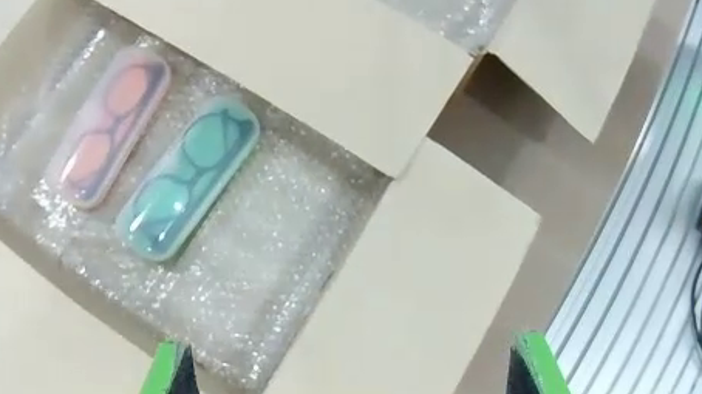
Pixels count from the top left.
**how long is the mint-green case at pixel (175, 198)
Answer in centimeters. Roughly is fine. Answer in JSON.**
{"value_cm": 16}

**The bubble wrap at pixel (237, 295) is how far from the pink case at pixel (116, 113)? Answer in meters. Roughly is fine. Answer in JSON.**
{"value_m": 0.22}

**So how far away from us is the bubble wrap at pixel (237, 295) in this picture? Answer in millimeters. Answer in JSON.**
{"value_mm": 487}

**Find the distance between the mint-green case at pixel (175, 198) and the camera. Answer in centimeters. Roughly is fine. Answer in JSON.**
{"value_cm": 47}

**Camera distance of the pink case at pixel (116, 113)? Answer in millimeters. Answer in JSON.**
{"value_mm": 518}

